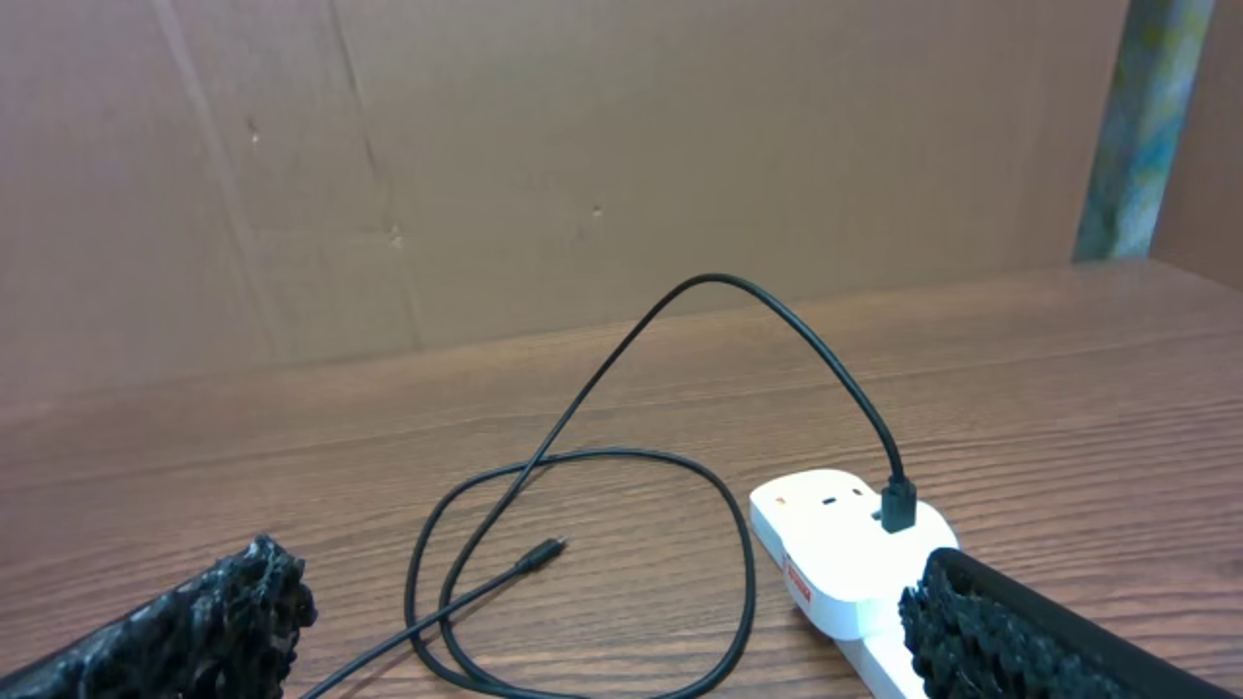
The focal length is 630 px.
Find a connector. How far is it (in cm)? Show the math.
Pixel: (900, 501)
Edge pixels: (899, 482), (899, 531)
Size in pixels = 531 - 482 = 49 px
Real size ~ 2.1 cm
Distance = focal length * real size / size in pixels = 630 * 2.1 / 49 = 27.0 cm
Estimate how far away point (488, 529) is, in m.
0.38
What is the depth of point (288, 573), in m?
0.09
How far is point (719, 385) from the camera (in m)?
0.50
